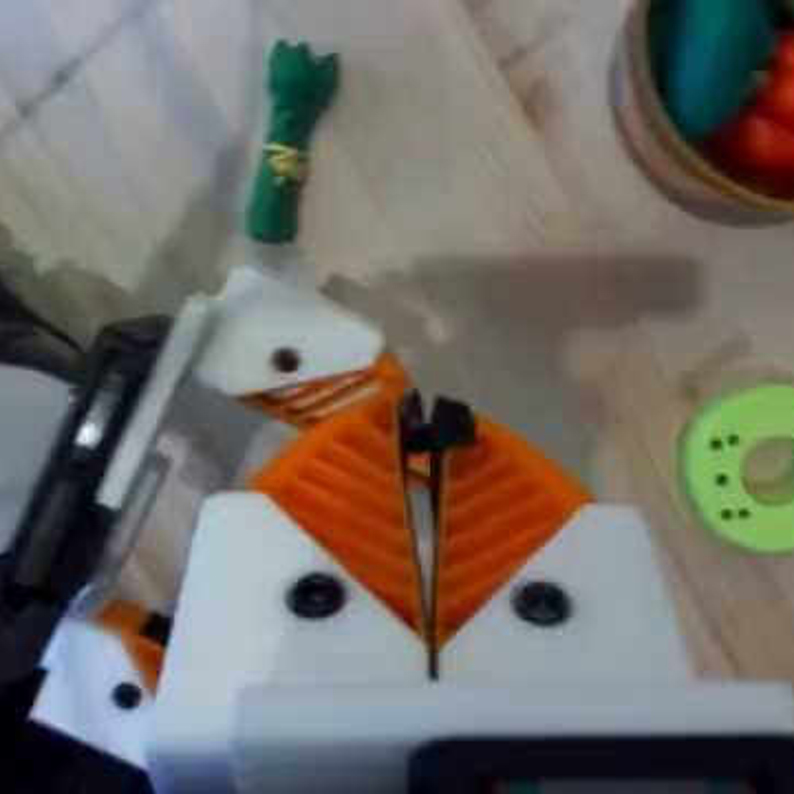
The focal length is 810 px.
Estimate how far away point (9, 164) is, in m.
0.430
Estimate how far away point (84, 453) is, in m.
0.244
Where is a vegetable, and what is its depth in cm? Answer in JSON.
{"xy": [285, 135], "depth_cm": 40.3}
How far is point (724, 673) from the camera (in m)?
0.453
